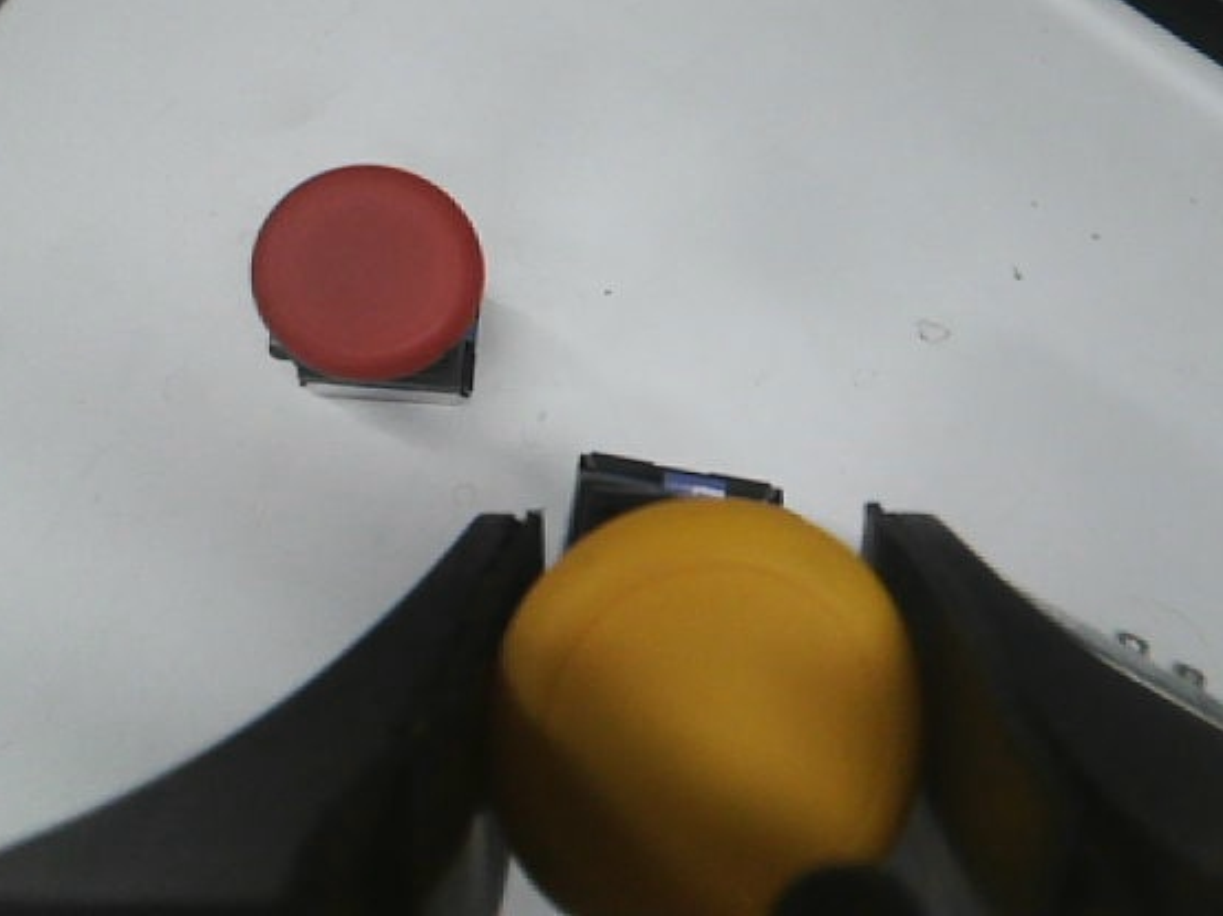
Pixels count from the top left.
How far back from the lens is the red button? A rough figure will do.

185 millimeters

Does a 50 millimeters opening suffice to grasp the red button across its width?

yes

